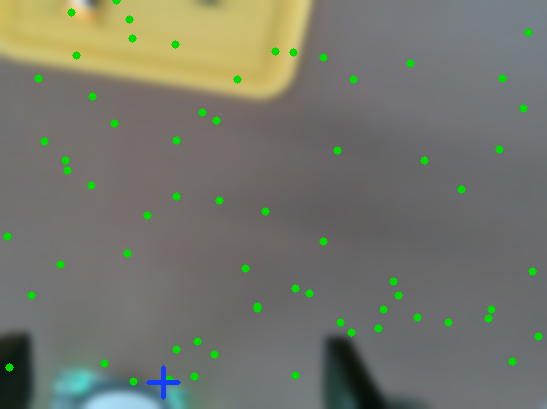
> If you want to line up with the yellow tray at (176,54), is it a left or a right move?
left
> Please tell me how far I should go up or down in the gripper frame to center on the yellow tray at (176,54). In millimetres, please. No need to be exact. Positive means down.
-139
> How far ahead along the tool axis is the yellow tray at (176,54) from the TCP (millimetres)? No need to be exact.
419
